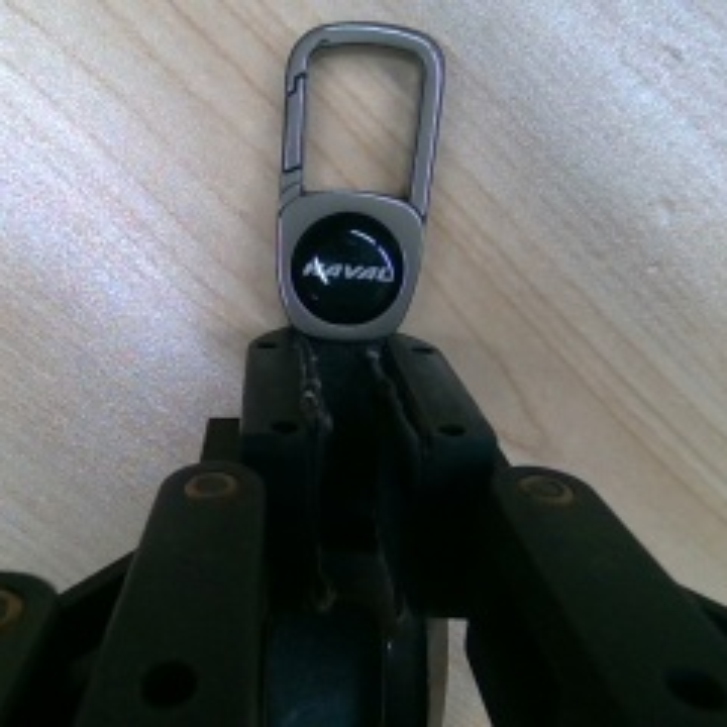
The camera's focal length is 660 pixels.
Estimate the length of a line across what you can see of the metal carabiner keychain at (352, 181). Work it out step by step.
True span ≈ 2.1 cm
Endpoints: (284, 178), (429, 186)
Span in the image = √((429 - 284)² + (186 - 178)²) = 145 px
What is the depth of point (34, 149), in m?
0.097
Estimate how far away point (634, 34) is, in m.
0.090
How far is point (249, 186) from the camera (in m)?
0.098
